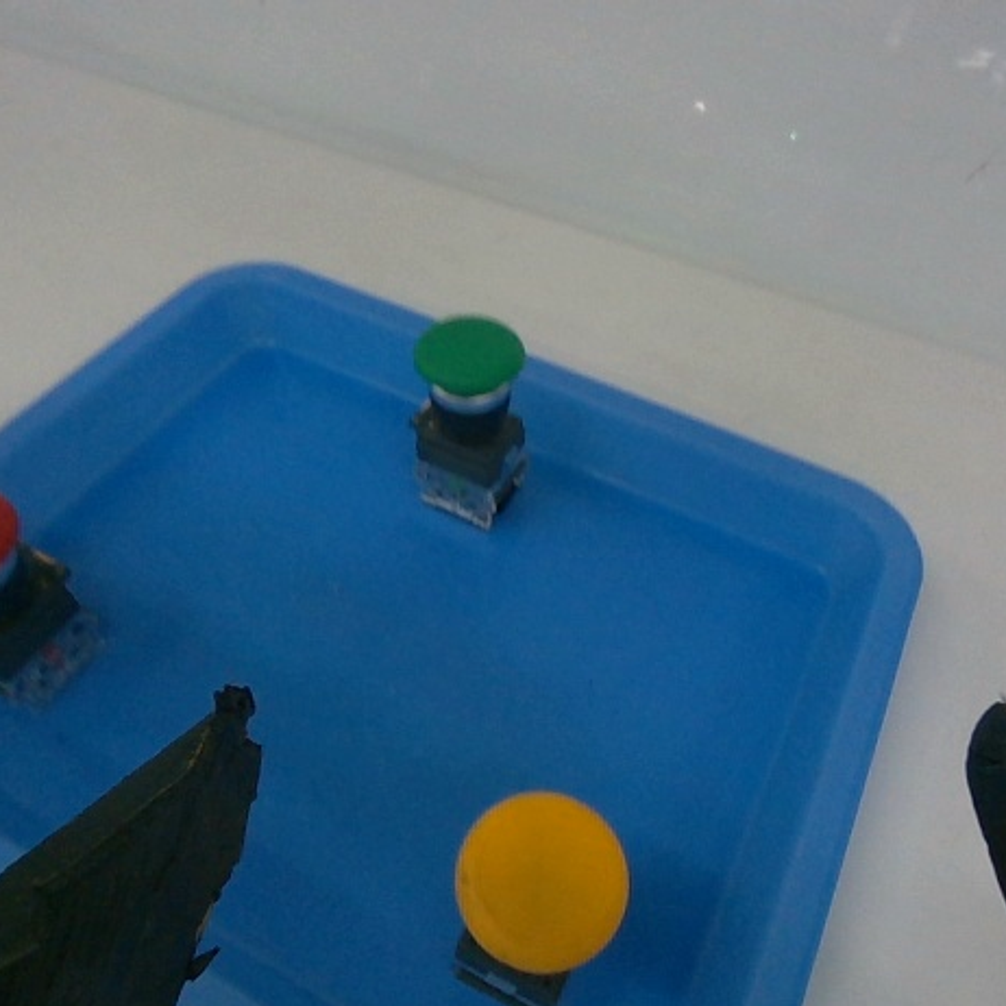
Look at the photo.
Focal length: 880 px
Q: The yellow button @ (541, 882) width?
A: Close to 3.8cm.
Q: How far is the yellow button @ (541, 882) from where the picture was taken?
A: Somewhere near 18.8cm.
